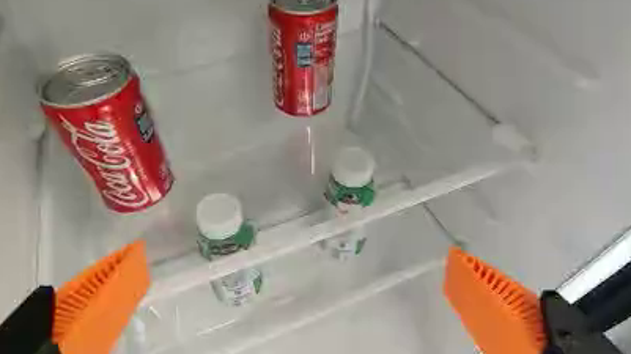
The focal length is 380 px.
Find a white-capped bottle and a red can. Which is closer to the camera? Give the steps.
White-capped bottle: pixel (227, 233), depth ≈ 32.0 cm
Red can: pixel (93, 104), depth ≈ 21.0 cm
Depths: 21.0 < 32.0
Answer: red can
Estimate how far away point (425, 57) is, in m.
0.418
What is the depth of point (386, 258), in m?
0.476
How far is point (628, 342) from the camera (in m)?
0.288
